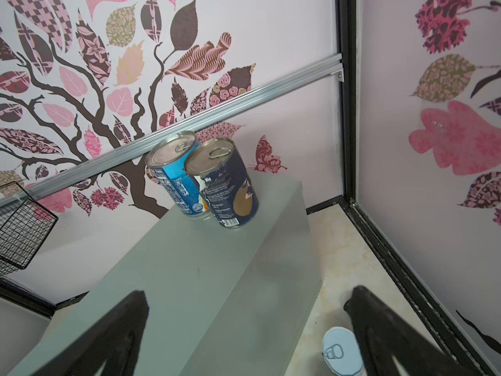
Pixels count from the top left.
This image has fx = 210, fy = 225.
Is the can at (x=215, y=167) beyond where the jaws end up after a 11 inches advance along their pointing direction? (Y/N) N
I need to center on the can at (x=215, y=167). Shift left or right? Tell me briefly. Left.
